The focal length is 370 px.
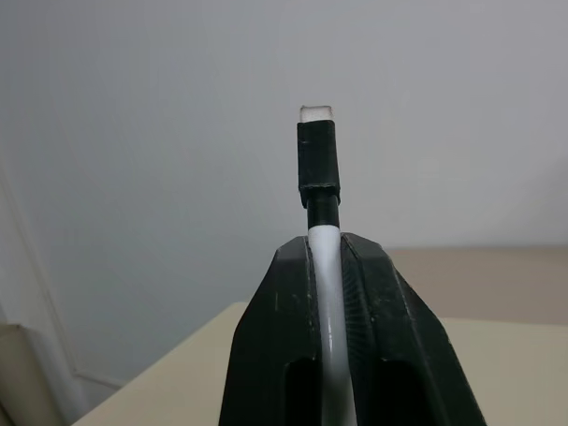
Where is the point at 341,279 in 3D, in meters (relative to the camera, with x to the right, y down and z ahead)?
(0.013, 0.015, 0.085)

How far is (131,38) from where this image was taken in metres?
0.734

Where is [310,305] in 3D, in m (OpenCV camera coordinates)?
(0.005, 0.016, 0.064)

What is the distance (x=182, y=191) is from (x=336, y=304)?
2.380 feet

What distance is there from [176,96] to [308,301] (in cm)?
73.1

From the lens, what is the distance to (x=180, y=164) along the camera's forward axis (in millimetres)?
754

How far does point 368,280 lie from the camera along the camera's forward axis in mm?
68

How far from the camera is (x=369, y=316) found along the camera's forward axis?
62 mm

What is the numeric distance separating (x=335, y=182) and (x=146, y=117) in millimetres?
744

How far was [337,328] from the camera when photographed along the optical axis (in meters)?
0.076

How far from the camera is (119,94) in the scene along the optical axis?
0.779 metres

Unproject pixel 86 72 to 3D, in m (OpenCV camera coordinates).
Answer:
(-0.430, -0.307, 0.806)

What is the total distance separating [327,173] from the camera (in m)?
0.107

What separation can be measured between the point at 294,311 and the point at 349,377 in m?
0.020

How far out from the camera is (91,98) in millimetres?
820

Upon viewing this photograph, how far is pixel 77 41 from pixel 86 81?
0.083 metres

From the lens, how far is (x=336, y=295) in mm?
82

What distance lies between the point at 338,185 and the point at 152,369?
36.3 centimetres
